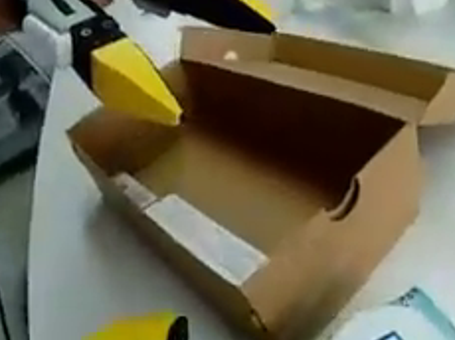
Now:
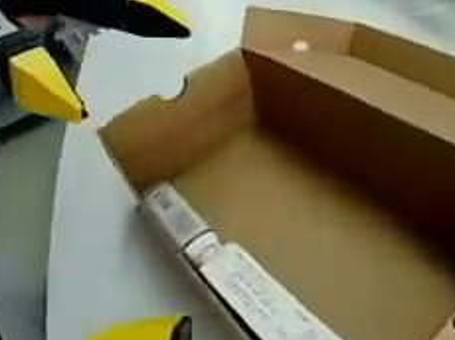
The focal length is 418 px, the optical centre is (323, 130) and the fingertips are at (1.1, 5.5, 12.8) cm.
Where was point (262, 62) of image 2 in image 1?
[198, 67]
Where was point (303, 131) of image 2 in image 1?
[239, 127]
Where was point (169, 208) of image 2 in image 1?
[129, 188]
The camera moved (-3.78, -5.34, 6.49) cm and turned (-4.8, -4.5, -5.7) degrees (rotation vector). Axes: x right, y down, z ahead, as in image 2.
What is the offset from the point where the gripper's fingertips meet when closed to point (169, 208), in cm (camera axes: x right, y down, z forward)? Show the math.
In image 1: (129, 188)
Lens distortion: large, but it mostly cancels out here
Corrected for the turn = (129, 188) rotated by (4.8, 4.5, 5.7) degrees = (166, 134)
Disparity in y = 134 - 208 = -74 px
Pixels from centre = 134 - 130 = 4 px
Depth = (focal length * move down - pixels from centre * move ahead) / disparity = (418 * (-5.34) - 4 * 6.49) / (-74) = (-2232.12 - 25.96) / (-74) = -2258.08 / (-74) = 30.5 cm
Right of the camera: about -12.0 cm
Down from the camera: about 6.1 cm
From the fingertips = (right, down, depth) - fingertips = (-12.0, 6.1, 30.5) - (1.1, 5.5, 12.8) = (-13.1, 0.6, 17.7) cm
Would the fingertips close on that exact spot? no
